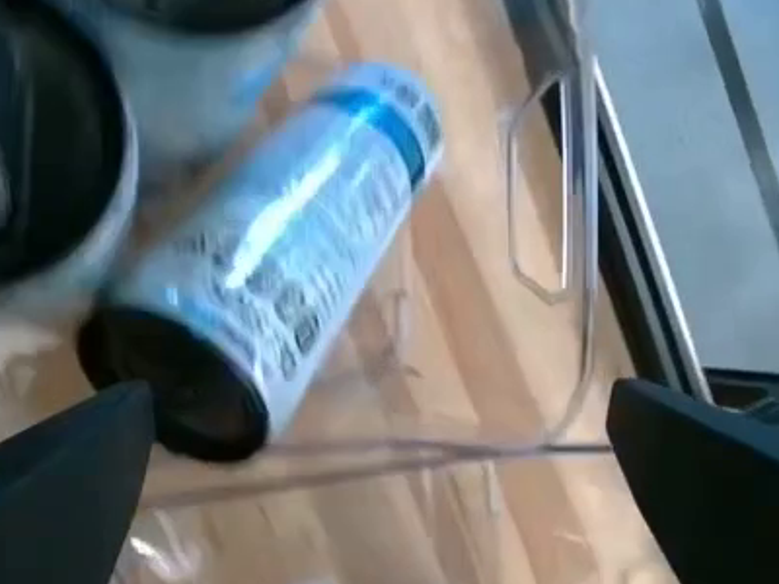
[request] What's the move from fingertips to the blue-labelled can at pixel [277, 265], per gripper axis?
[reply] 2 cm left, 1 cm up and 6 cm forward.
